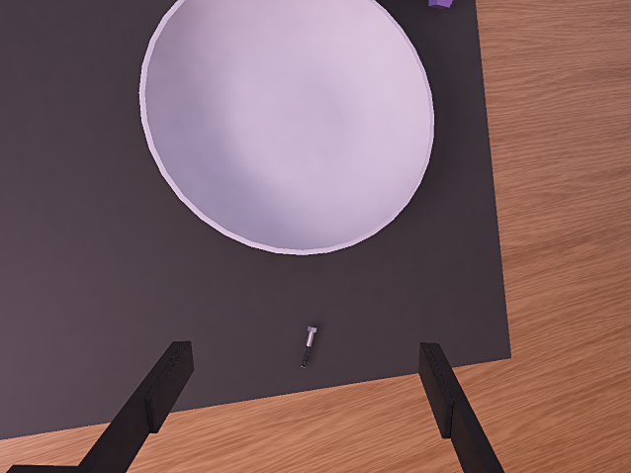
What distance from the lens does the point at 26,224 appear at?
9.22 inches

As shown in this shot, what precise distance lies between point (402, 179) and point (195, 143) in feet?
0.462

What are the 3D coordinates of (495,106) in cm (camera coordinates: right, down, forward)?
(15.4, -11.1, 32.5)

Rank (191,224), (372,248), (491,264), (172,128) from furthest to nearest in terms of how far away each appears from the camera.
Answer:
(491,264) > (372,248) > (191,224) > (172,128)

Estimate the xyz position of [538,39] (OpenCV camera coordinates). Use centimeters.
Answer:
(20.0, -17.7, 34.1)

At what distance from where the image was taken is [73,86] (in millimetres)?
246

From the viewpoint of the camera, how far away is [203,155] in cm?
25.0

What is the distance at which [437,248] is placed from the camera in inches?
11.82

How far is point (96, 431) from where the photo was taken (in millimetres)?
237

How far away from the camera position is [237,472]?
0.255 metres

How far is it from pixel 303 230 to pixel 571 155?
0.261m

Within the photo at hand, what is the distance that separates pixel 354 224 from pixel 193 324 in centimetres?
12.6

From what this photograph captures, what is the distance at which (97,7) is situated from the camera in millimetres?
253

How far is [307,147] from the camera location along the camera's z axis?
27.6 cm

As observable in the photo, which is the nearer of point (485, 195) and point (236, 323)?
point (236, 323)

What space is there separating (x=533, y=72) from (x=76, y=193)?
14.81 inches
